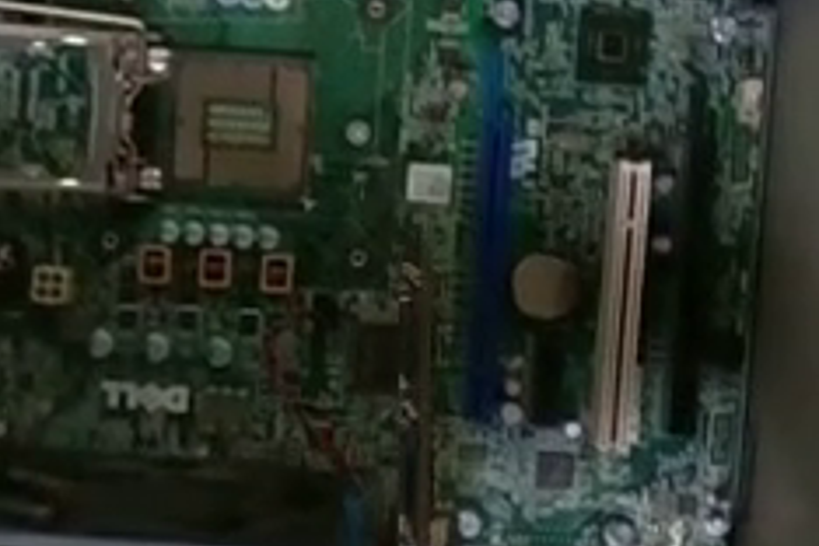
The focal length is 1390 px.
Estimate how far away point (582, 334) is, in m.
0.419
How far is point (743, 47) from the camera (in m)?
0.415
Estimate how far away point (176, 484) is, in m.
0.335
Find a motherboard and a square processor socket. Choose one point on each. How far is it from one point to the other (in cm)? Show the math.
Motherboard: at (295, 36), depth ≈ 41.6 cm
Square processor socket: at (239, 103), depth ≈ 41.5 cm
Difference across the image ≈ 2.6 cm
Depth difference = 41.6 - 41.5 = 0.1 cm
Total distance = √(difference across the image² + depth difference²) = √(2.6² + 0.1²) = 2.6 cm
